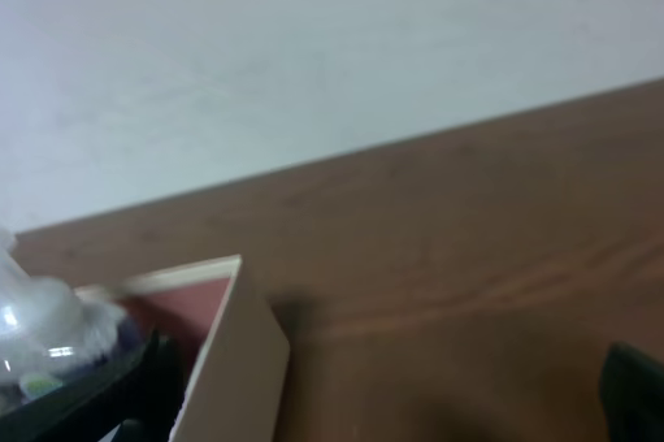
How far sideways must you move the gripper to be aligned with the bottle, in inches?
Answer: Estimate: 7.0 inches left.
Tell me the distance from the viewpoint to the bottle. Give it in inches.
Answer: It's 8.6 inches away.
